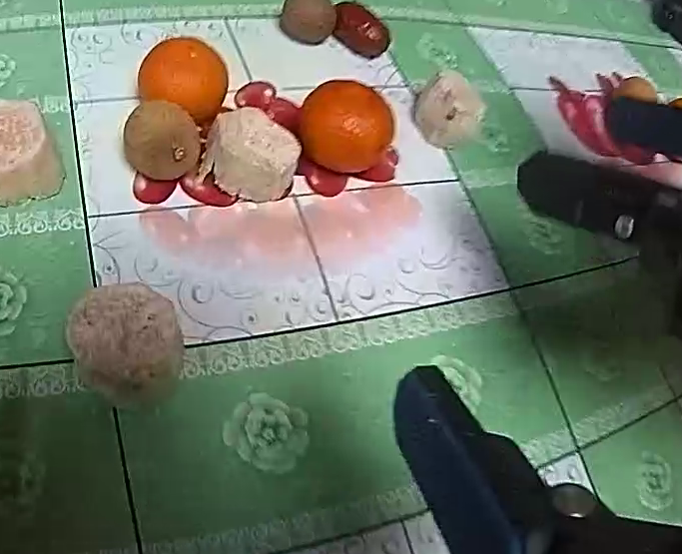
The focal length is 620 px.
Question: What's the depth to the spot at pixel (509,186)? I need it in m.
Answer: Estimated at 0.239 m.

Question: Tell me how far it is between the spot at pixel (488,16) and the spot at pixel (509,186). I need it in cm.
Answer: Just about 12.5 cm.

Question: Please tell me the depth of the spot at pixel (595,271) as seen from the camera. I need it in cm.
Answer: The spot at pixel (595,271) sits about 23.2 cm away.

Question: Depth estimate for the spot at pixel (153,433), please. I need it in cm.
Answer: Estimated at 15.0 cm.

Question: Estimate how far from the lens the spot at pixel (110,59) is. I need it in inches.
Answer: It's 8.2 in away.

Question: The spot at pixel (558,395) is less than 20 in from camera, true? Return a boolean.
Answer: true

